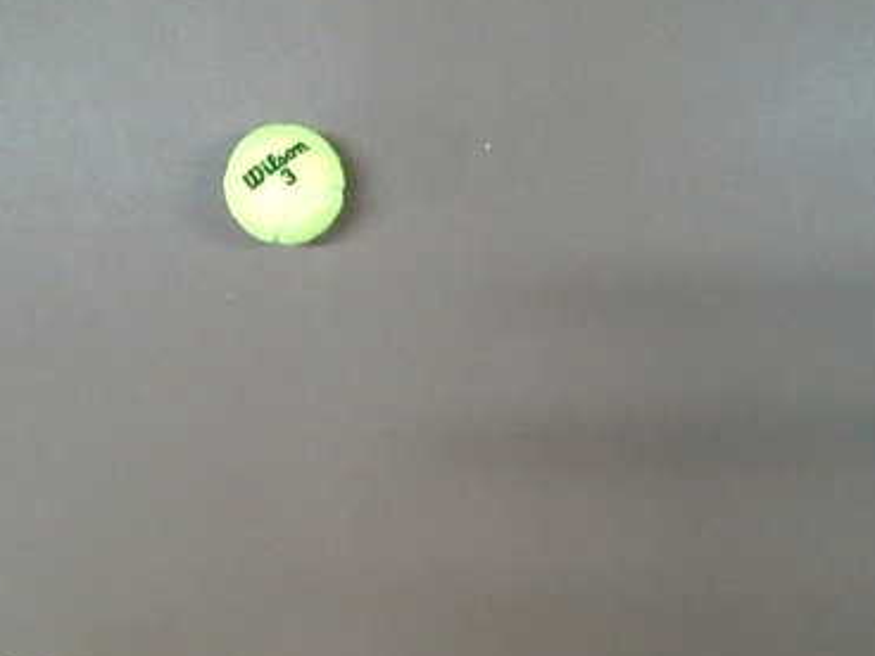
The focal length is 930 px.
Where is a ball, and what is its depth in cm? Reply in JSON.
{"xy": [286, 181], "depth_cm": 50.9}
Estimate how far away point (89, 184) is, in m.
0.573
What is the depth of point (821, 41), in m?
0.547
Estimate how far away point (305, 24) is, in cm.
55.2
